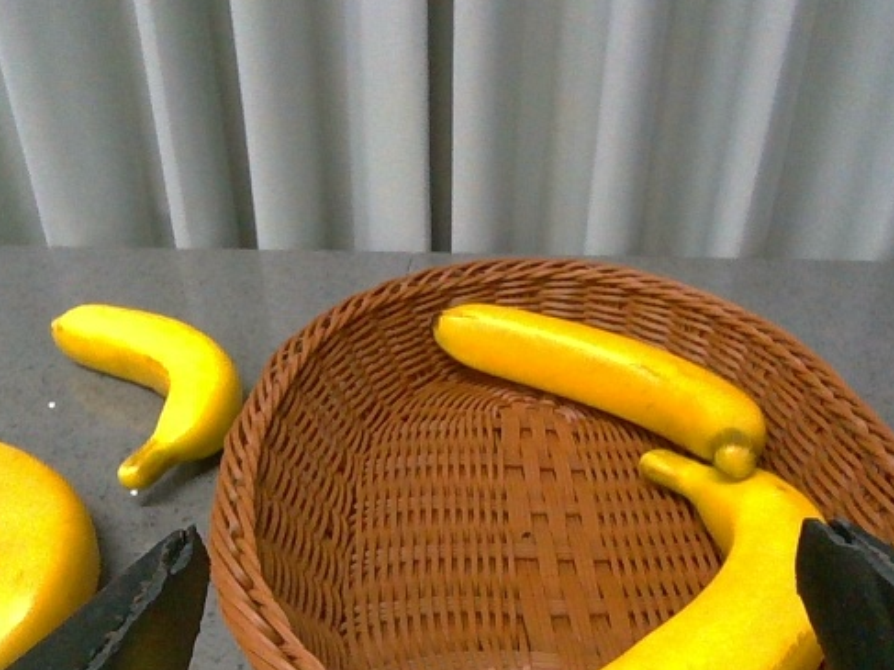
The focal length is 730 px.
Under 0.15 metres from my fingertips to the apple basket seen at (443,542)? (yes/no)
No

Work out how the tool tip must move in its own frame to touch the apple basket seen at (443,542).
Right 0.001 metres, down 0.146 metres, forward 0.158 metres

